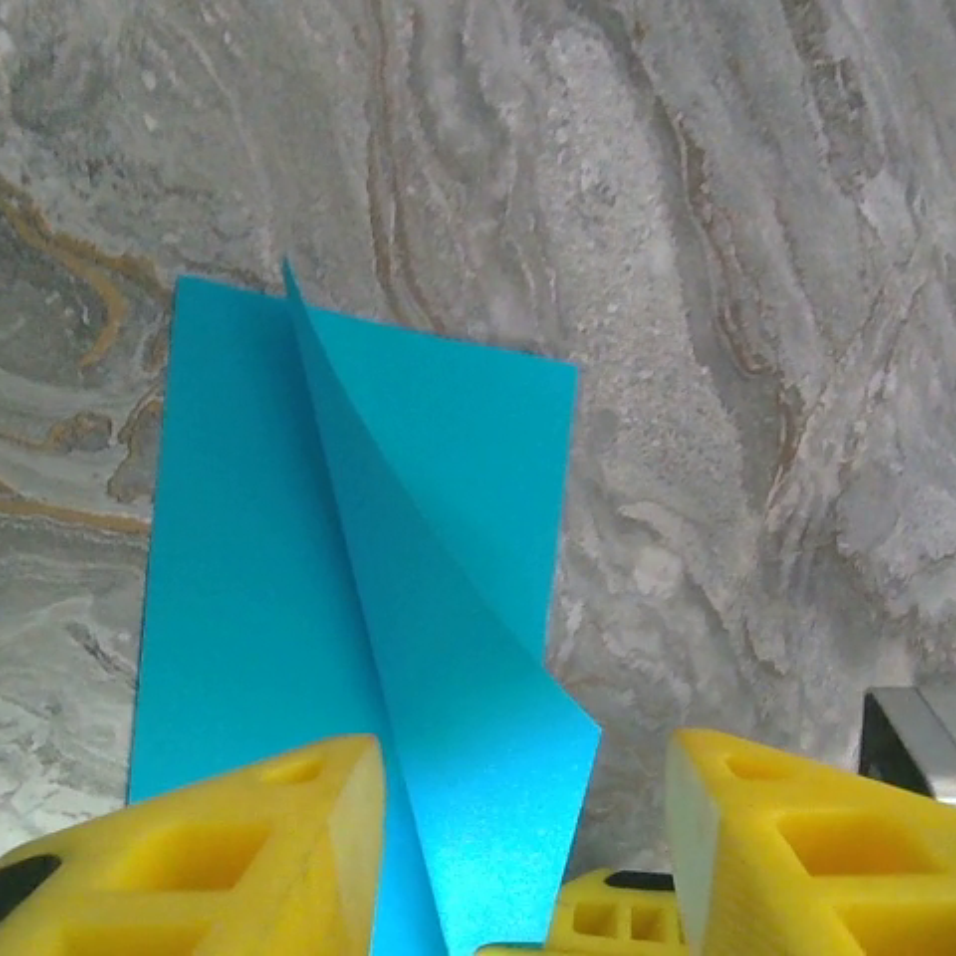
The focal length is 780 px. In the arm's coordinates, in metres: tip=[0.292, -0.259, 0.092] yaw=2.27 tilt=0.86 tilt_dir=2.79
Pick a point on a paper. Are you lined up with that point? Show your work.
Paper: pixel (345, 632)
Going straight down, the gripper lands at: (241, 652)
Offset right in the picture ≈ 0.021 m
Offset up in the picture ≈ 0.000 m
Picture right, in the arm's axes = (cos(yaw), sin(yaw)) = (cos(2.27), sin(2.27)) = (-0.644, 0.765)
Picture up, in the arm's axes = (-sin(yaw), cos(yaw)) = (-0.765, -0.644)
Move = offset right · picture right + offset up · picture up = 0.021 · (-0.644, 0.765) + 0.000 · (-0.765, -0.644) = (-0.014, 0.016) m
Goal = tip + move = (0.292, -0.259) + (-0.014, 0.016) = (0.278, -0.243) m
Length of the move = √((-0.014)² + 0.016²) = 0.021 m
Lined up (within 0.02 m)? 0.021 ≥ 0.02, so no
